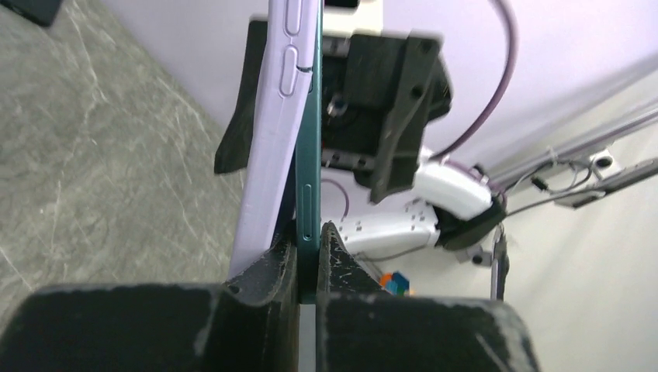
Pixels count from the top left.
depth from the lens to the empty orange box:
Not in view.
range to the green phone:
10.2cm.
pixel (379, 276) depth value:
101.1cm.
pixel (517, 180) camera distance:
73.8cm.
